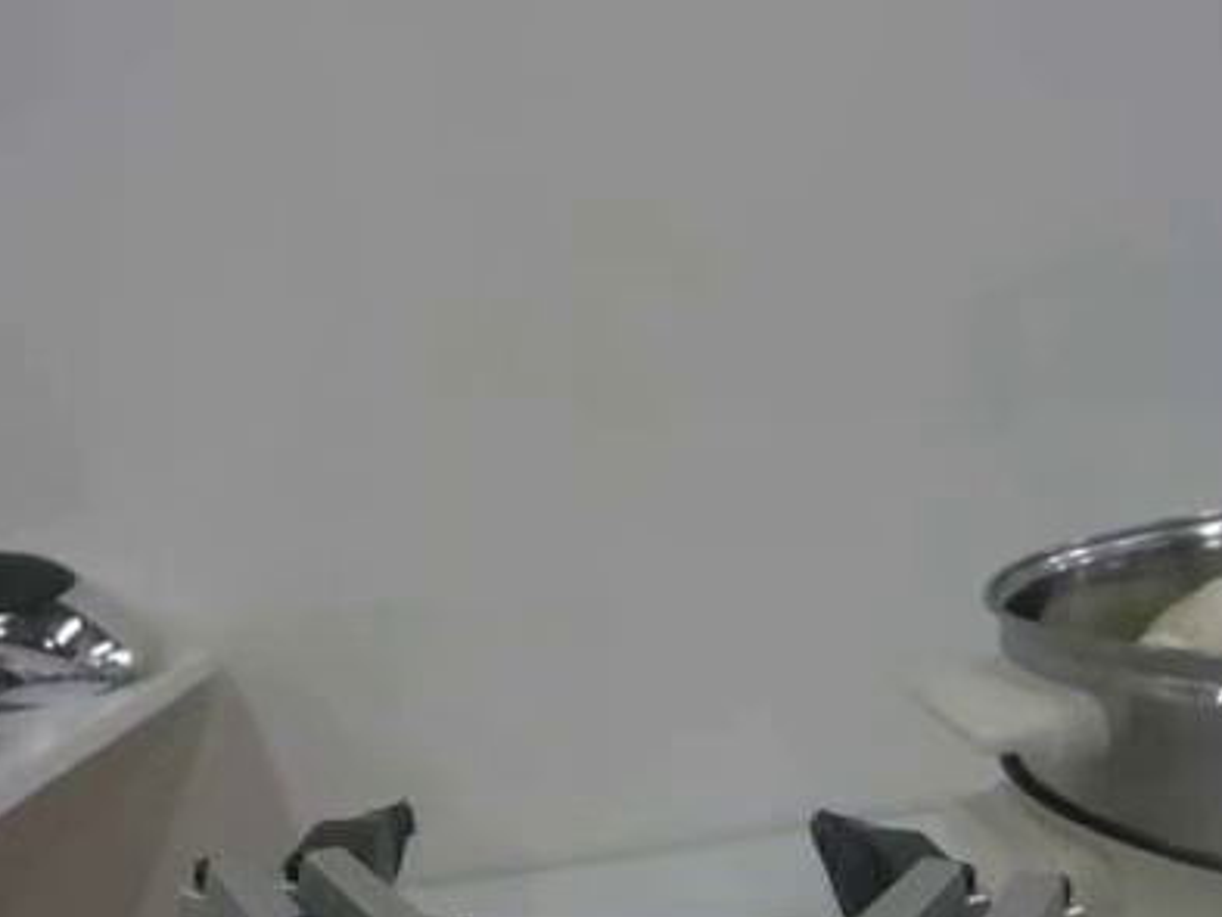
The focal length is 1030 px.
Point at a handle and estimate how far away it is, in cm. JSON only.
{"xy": [1024, 716], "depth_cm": 37.4}
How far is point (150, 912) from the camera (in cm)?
79.9
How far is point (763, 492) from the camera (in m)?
0.718
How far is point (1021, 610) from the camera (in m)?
0.473
